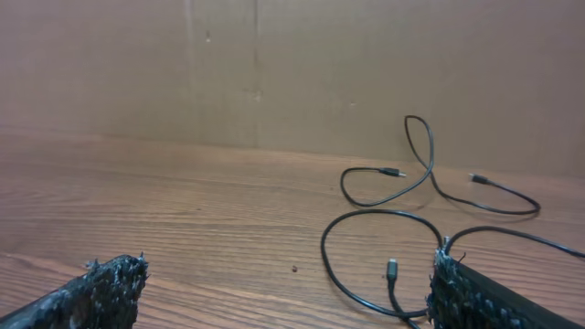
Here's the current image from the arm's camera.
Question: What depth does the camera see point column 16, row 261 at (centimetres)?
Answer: approximately 33.9 cm

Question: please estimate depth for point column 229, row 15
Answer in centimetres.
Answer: approximately 55.8 cm

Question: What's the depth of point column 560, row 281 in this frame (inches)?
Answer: approximately 13.0 in

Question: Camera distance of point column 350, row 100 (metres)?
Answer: approximately 0.583 m

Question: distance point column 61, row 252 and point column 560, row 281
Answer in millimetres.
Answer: approximately 579 mm

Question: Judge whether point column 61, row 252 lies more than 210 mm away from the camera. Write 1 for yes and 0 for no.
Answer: 1

